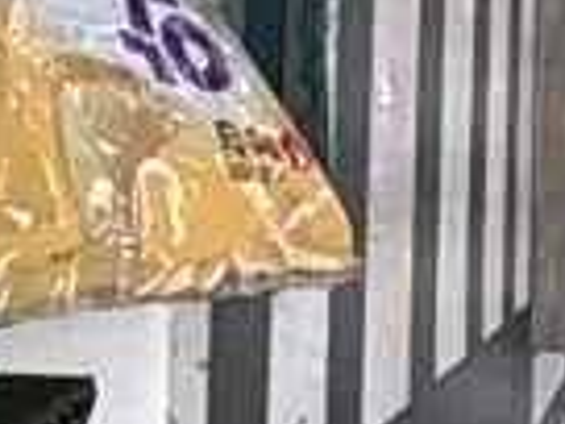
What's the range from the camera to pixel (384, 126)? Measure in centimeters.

327.4 cm.

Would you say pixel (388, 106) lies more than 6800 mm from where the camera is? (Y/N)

N.

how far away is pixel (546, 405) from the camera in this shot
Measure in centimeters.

721.4 cm.

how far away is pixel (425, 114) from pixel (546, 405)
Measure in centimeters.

427.1 cm.

